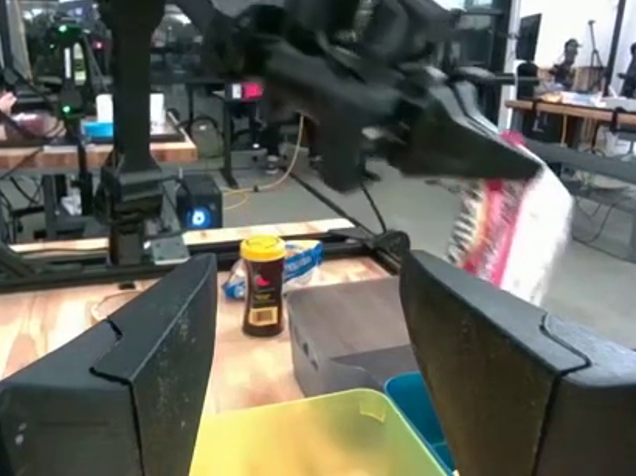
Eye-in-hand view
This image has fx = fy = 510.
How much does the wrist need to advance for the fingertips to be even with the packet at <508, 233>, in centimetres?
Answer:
Approx. 17.7cm.
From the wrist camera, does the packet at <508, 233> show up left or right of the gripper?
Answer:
Right.
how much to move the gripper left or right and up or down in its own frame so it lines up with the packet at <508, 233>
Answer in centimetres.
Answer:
Right 12.9cm and down 7.1cm.
